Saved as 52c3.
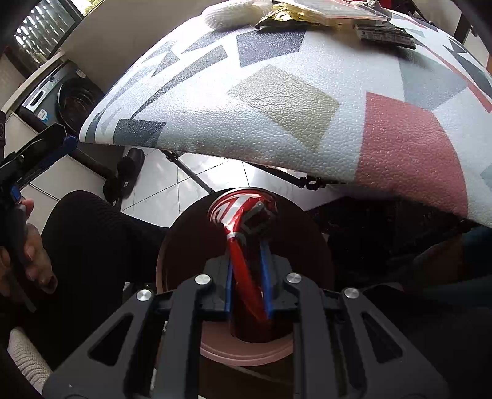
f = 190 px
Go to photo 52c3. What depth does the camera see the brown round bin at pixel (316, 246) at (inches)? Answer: around 8.9 inches
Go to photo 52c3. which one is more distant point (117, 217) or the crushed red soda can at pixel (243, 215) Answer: point (117, 217)
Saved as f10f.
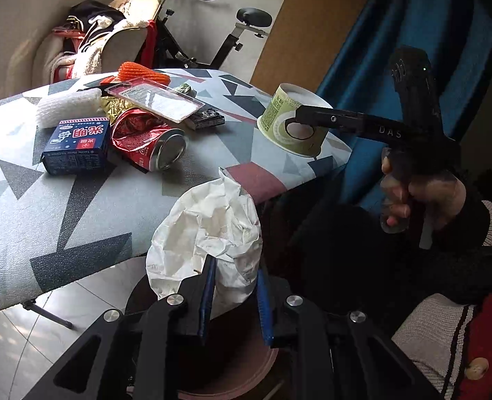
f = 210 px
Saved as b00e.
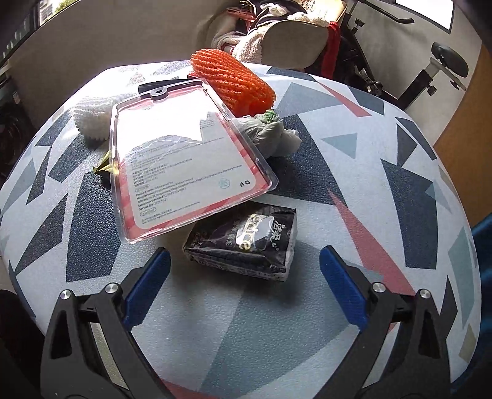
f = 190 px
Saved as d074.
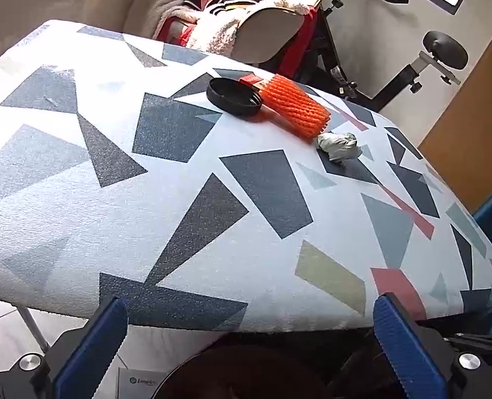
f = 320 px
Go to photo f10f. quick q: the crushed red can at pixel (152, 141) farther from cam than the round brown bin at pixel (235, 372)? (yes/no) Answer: no
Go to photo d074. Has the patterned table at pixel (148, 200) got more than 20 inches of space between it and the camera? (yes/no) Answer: no
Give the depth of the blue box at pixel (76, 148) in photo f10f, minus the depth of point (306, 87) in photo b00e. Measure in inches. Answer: -4.6 inches
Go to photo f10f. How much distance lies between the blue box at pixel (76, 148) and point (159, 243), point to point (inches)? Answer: around 6.7 inches
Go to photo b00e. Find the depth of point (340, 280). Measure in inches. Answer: around 3.3 inches
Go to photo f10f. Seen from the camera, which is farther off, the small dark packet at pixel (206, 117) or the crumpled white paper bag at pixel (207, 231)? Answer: the small dark packet
